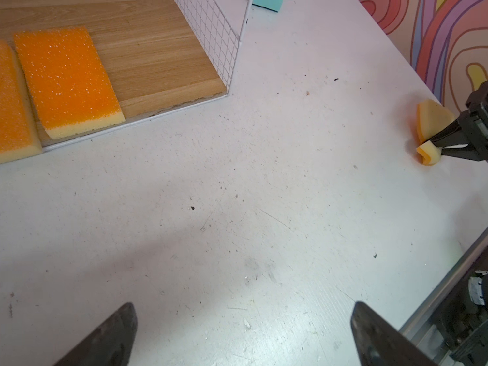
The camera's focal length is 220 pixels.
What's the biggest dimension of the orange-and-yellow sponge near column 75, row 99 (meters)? 0.118 m.
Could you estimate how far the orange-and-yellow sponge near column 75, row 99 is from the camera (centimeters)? 21.9 cm.
